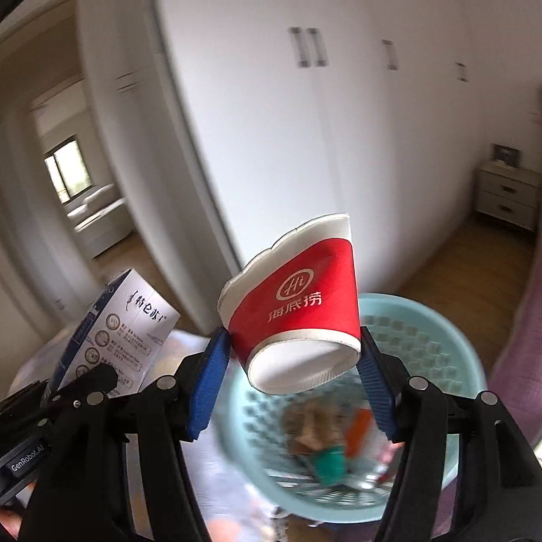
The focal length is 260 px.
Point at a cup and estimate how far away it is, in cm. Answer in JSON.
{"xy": [298, 308], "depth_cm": 9.4}
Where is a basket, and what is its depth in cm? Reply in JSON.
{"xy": [456, 333], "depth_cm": 23.5}
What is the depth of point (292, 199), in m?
0.625
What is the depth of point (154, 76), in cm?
39.0
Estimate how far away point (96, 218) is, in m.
2.832
